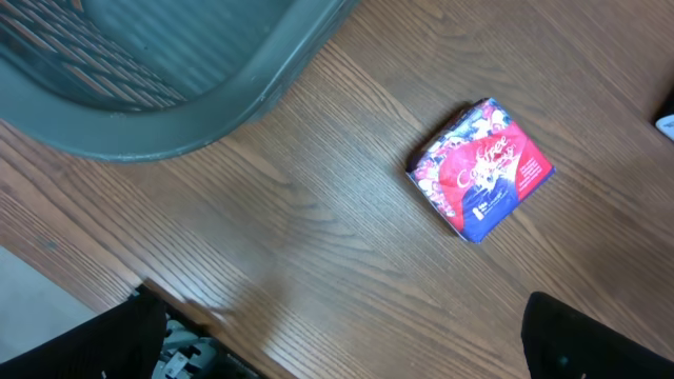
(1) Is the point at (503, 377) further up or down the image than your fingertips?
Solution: In the image, the point at (503, 377) appears further down.
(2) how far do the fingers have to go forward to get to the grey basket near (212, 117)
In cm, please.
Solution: 10.8 cm in the pointing direction.
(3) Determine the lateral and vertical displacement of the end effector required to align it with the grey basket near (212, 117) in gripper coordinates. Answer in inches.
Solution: The in-plane displacement from the gripper axis to the grey basket near (212, 117) amounts to 2.6 in left and 1.1 in up.
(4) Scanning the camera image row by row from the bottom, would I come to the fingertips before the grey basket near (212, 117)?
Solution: Yes.
